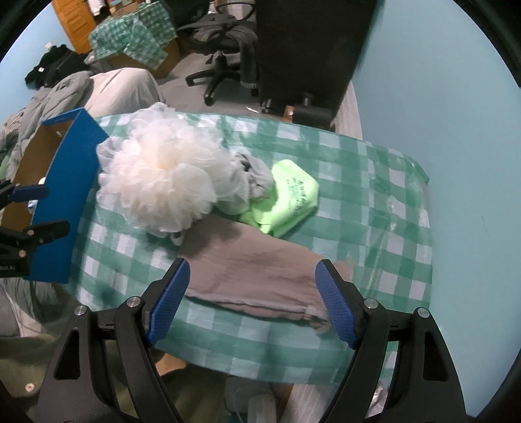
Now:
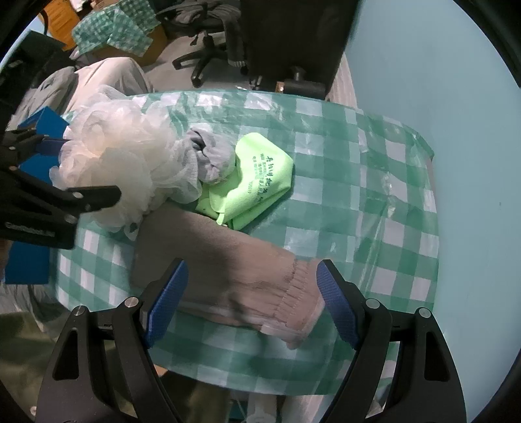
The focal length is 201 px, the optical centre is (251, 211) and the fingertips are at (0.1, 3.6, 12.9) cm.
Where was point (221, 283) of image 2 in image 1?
[262, 279]
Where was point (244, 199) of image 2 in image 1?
[285, 213]
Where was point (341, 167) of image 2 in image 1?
[354, 191]
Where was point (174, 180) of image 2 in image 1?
[229, 194]
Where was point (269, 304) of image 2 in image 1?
[307, 294]
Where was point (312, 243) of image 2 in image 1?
[333, 250]
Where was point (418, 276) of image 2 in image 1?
[415, 279]
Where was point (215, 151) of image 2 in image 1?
[259, 173]
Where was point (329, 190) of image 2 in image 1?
[345, 209]
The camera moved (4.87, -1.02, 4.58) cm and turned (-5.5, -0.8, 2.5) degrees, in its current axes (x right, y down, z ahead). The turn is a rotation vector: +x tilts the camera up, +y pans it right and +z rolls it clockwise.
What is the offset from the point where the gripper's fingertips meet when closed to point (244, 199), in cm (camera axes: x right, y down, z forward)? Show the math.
Same point in image 1: (285, 213)
Lens distortion: small
With the camera's turn undone = (285, 213) rotated by (5.5, 0.8, -2.5) degrees = (288, 192)
Parallax in x = 288 - 244 = 44 px
Pixels from centre = 288 - 251 = 37 px
Depth = (focal length * move right - pixels from centre * move ahead) / parallax = (201 * 4.87 - 37 * 4.58) / 44 = (978.87 - 169.46) / 44 = 809.41 / 44 = 18.4 cm
Right of the camera = (x - centre x) * depth / focal length = (244 - 251) * 18.4 / 201 = -0.6 cm
Down from the camera = (y - centre y) * depth / focal length = (199 - 211) * 18.4 / 201 = -1.1 cm
From the fingertips = (right, down, depth) - fingertips = (-0.6, -1.1, 18.4) - (0.1, 3.6, 12.9) = (-0.7, -4.7, 5.5) cm
Is that point where the fingertips would close? no
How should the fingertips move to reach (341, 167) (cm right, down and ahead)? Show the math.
Same point in image 1: (354, 191)
Lens distortion: too large to triangulate
Depth by eye: about 22.0 cm
Right of the camera: about 10.7 cm
Down from the camera: about -5.2 cm
From the fingertips = (right, down, depth) - fingertips = (10.7, -5.2, 22.0) - (0.1, 3.6, 12.9) = (10.6, -8.8, 9.1) cm
Is that point where the fingertips would close? no
